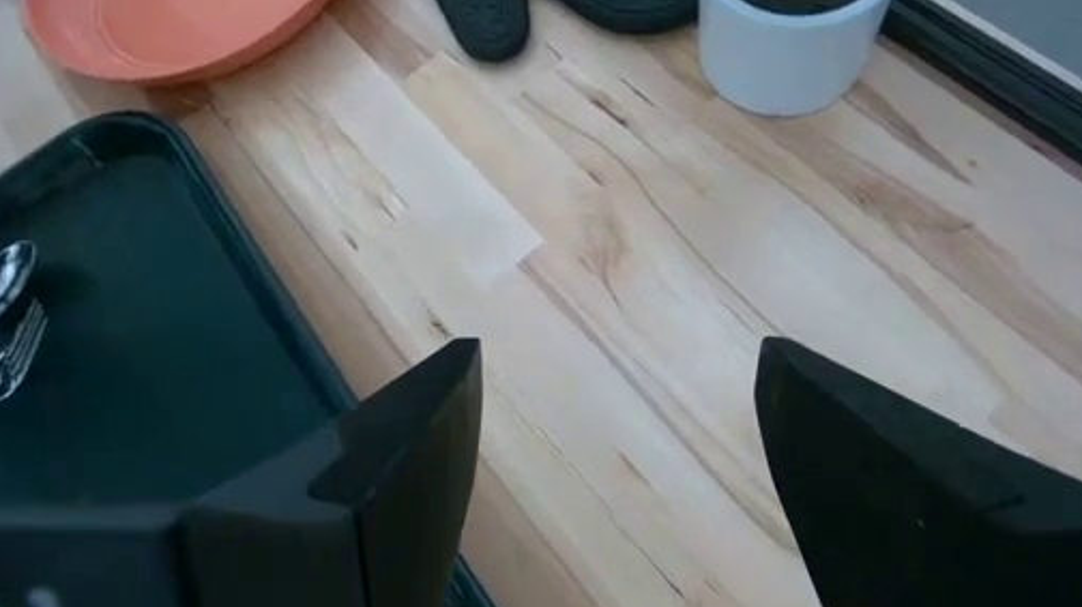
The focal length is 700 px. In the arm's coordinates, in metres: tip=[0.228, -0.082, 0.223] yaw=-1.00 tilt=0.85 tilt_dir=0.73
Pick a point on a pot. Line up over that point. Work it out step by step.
Pot: pixel (784, 61)
Where the gripper would land: (668, 527)
Error right in the picture ≈ 0.075 m
Error up in the picture ≈ 0.212 m
Picture right, in the arm's axes = (cos(yaw), sin(yaw)) = (cos(-1.00), sin(-1.00)) = (0.540, -0.841)
Picture up, in the arm's axes = (-sin(yaw), cos(yaw)) = (0.841, 0.540)
Move = error right × picture right + error up × picture up = 0.075 × (0.540, -0.841) + 0.212 × (0.841, 0.540) = (0.219, 0.051) m
Target = tip + move = (0.228, -0.082) + (0.219, 0.051) = (0.447, -0.031) m
Distance to move = √(0.219² + 0.051²) = 0.225 m
Lined up before the move (within 0.02 m)? 0.225 ≥ 0.02, so no
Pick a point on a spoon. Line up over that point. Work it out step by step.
Spoon: pixel (1, 279)
Where the gripper would land: (668, 527)
Error right in the picture ≈ -0.375 m
Error up in the picture ≈ 0.136 m
Picture right, in the arm's axes = (cos(yaw), sin(yaw)) = (cos(-1.00), sin(-1.00)) = (0.540, -0.841)
Picture up, in the arm's axes = (-sin(yaw), cos(yaw)) = (0.841, 0.540)
Move = error right × picture right + error up × picture up = -0.375 × (0.540, -0.841) + 0.136 × (0.841, 0.540) = (-0.088, 0.389) m
Target = tip + move = (0.228, -0.082) + (-0.088, 0.389) = (0.140, 0.307) m
Distance to move = √((-0.088)² + 0.389²) = 0.399 m
Lined up before the move (within 0.02 m)? 0.399 ≥ 0.02, so no
